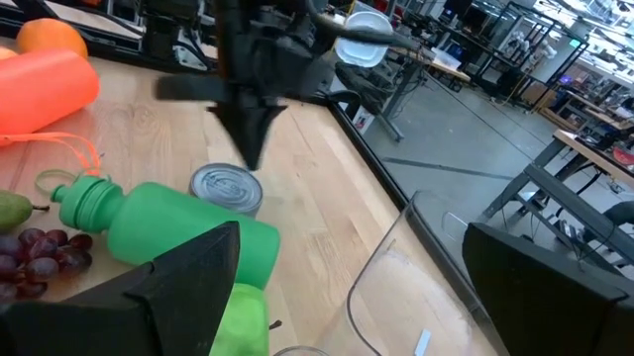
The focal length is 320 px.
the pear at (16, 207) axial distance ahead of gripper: 13.3 centimeters
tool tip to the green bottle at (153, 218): 21.3 centimeters
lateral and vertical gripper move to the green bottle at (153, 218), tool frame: left 14.8 centimeters; down 6.6 centimeters
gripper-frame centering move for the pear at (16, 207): left 25.4 centimeters; down 5.4 centimeters
